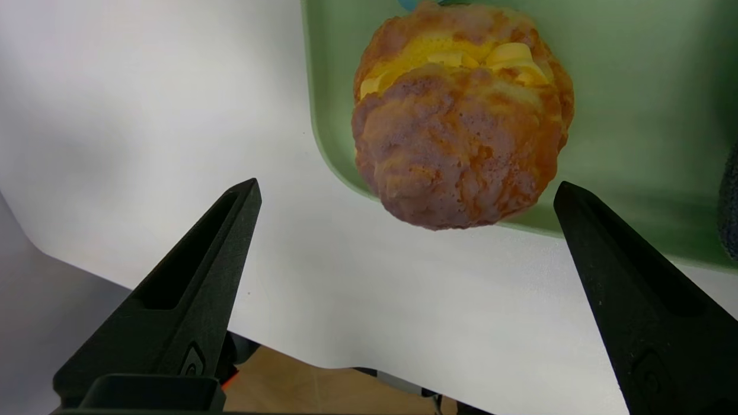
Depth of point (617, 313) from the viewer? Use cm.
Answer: About 9.0 cm.
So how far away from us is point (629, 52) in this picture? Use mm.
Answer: It's roughly 129 mm from the lens.
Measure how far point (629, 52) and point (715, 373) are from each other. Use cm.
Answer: About 10.7 cm apart.
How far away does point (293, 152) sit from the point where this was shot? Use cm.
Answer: The camera is 21.2 cm from point (293, 152).
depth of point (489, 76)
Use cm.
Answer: Somewhere near 10.6 cm.
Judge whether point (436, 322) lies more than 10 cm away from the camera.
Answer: yes
